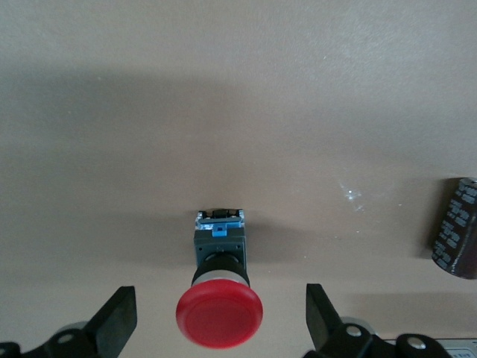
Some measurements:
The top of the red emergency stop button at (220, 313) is 3.0 inches above the table.
